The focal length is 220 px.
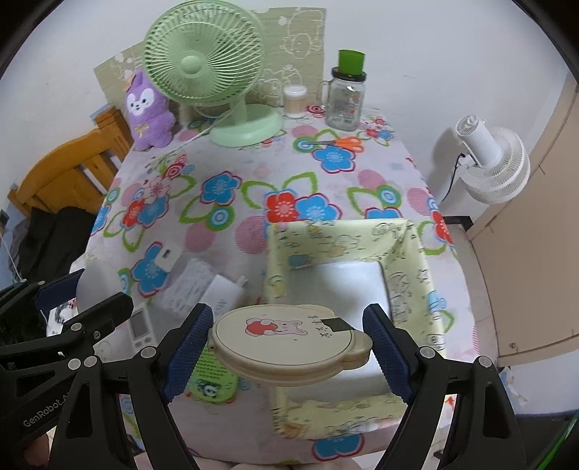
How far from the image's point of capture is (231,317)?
112 millimetres

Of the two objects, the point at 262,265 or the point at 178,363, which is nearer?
the point at 178,363

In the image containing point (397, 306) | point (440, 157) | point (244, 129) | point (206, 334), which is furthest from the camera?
point (440, 157)

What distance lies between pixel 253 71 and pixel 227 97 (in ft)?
0.246

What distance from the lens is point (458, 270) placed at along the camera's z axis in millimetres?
282

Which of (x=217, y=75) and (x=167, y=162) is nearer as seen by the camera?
(x=217, y=75)

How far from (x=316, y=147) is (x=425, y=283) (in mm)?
341

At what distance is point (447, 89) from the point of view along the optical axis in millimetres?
410

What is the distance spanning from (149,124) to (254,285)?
46.0 cm

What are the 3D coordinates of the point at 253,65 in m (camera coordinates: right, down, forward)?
(-0.053, -0.279, 0.255)

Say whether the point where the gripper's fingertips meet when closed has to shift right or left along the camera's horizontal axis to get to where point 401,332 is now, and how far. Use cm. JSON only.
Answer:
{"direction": "right", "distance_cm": 4.9}

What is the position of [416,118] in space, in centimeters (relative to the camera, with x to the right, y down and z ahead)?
(40.7, -40.8, 53.2)

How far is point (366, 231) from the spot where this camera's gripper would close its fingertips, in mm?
131

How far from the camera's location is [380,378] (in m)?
0.218

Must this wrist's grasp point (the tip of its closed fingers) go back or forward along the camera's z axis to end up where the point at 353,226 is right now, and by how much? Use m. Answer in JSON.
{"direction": "forward", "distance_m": 0.084}

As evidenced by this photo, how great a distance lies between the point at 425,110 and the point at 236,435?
0.879 metres

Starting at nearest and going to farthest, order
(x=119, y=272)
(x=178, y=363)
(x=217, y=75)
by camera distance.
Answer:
(x=178, y=363), (x=217, y=75), (x=119, y=272)

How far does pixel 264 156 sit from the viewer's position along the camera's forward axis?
40.9 cm

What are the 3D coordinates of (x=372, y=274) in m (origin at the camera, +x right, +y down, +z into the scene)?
(0.111, 0.036, 0.278)

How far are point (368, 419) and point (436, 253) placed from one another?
10.63 inches

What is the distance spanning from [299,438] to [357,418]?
0.053 metres

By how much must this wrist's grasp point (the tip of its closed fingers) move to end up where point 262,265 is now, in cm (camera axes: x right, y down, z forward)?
(-3.6, -1.2, 17.5)

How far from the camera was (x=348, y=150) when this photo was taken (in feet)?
1.349

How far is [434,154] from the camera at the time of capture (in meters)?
0.657

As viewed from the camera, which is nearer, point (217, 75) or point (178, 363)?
point (178, 363)

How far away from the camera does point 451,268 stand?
285 millimetres

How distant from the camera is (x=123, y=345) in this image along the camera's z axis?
0.250 meters
